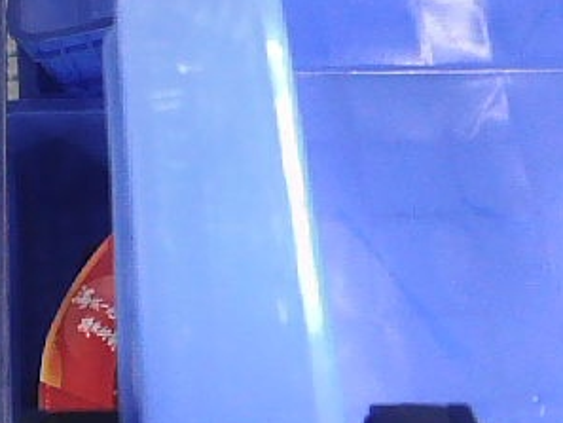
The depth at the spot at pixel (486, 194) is 0.32 meters.
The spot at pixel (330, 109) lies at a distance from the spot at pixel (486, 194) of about 0.06 meters.
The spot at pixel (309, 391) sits 0.09 meters from the camera.
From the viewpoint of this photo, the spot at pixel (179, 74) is 0.10 meters away.
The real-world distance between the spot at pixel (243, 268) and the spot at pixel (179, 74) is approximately 0.02 meters.
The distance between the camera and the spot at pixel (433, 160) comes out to 0.32 meters.
